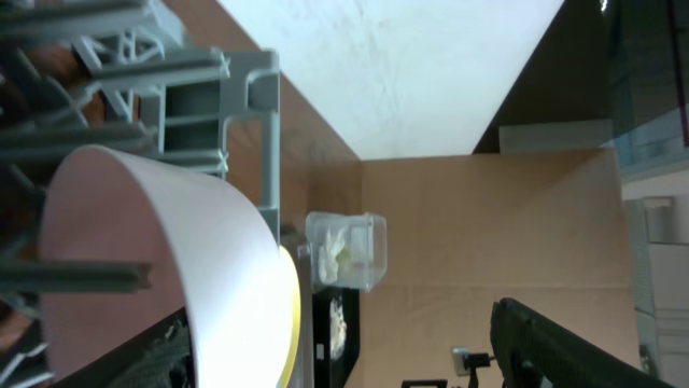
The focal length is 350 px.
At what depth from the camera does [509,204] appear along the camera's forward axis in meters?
1.06

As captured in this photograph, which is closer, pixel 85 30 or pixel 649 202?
pixel 85 30

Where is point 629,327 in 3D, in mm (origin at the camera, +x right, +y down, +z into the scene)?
(780, 367, 958)

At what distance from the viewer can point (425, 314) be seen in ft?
3.56

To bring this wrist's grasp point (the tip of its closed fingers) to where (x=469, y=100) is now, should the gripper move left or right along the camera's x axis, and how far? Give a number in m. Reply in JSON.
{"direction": "right", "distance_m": 0.227}

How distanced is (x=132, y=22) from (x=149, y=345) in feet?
0.44

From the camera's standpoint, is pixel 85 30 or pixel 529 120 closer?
pixel 85 30

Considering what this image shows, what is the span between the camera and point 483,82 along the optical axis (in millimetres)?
570

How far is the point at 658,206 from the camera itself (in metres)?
2.79

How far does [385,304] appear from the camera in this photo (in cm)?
111.9

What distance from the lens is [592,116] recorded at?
101.9 cm

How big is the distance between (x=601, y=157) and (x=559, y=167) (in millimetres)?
117

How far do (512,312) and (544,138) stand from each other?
1143 mm

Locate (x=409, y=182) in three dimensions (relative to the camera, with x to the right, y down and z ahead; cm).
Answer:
(20.1, -3.8, 113.7)

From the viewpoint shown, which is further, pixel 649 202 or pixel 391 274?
pixel 649 202

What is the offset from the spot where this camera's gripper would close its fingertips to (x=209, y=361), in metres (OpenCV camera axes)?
(-0.034, 0.008, -0.008)

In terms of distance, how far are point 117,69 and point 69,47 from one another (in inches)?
1.11

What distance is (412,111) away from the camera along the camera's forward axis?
27.66 inches

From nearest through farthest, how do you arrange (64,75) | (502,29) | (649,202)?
(64,75) < (502,29) < (649,202)

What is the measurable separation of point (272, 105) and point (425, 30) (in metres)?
0.27

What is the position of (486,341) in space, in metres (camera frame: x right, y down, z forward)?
(0.413, 0.437, 1.036)

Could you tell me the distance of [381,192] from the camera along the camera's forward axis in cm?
115.5

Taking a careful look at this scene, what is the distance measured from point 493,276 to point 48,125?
1096mm

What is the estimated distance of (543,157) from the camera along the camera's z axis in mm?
1052

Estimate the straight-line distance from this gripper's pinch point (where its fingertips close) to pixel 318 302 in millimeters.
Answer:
523

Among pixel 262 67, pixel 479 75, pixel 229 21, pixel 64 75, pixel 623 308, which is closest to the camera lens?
pixel 64 75

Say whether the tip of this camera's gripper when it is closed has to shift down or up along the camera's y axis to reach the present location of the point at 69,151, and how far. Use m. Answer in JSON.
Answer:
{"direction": "up", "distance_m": 0.051}
